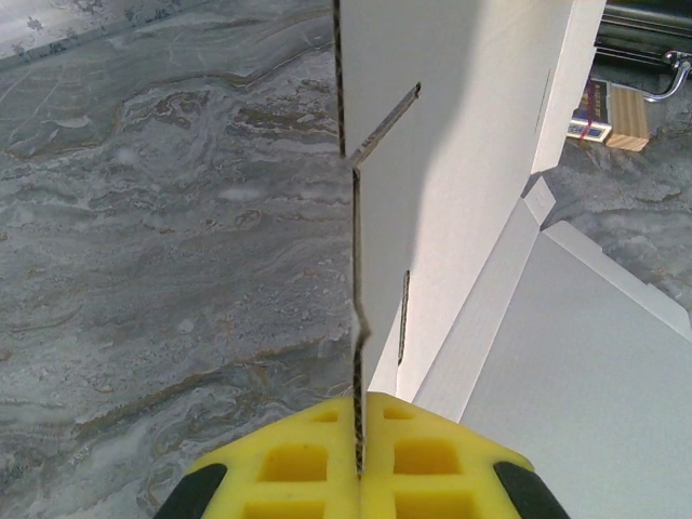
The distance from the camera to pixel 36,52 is 433 millimeters.
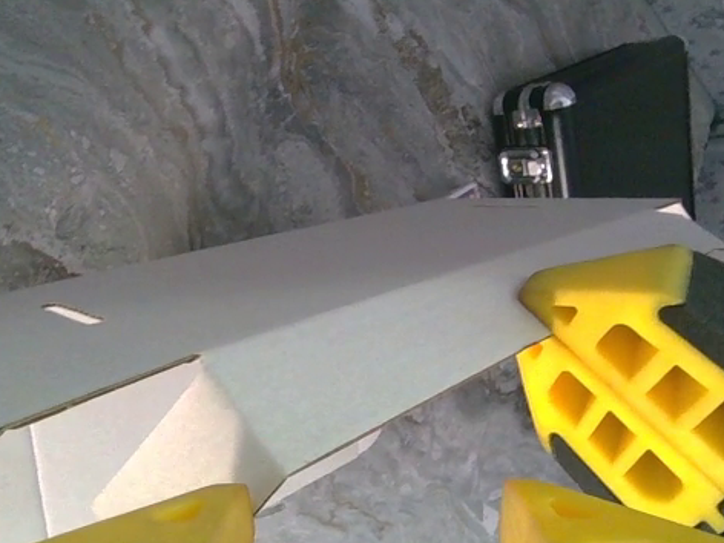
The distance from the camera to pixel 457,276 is 148 millimeters.
